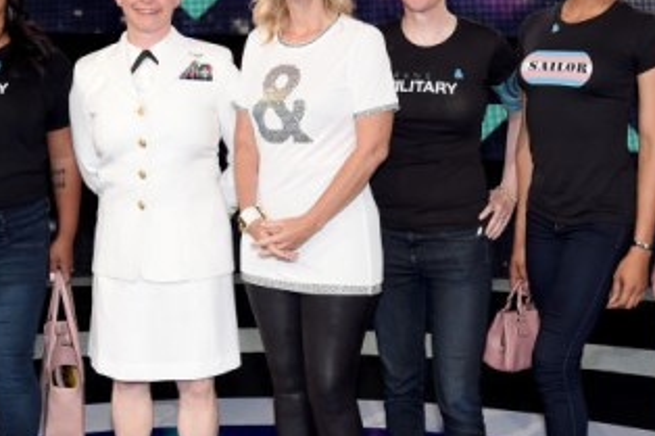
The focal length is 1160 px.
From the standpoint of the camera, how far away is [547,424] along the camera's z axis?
3.22 metres

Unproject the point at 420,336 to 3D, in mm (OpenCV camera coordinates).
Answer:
(269, 345, 3375)

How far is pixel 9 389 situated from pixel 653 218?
191 centimetres

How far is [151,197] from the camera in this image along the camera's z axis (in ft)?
10.4

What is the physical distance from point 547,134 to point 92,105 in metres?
1.25

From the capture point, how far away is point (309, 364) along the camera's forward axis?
313cm

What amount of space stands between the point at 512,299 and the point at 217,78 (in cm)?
108

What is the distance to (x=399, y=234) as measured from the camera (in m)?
3.26

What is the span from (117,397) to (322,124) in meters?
1.11

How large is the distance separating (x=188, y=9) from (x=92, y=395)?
474 cm

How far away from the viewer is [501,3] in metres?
9.45

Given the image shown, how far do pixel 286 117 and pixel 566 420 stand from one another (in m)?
1.13

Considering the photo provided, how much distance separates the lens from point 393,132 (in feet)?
10.7

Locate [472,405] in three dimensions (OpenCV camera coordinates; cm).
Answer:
(41, 54, 334)

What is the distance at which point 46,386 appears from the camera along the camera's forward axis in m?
3.53

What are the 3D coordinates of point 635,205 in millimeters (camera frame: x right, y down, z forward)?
(818, -34, 3100)

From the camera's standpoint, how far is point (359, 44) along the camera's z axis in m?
2.96

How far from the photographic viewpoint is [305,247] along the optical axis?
3.04 metres
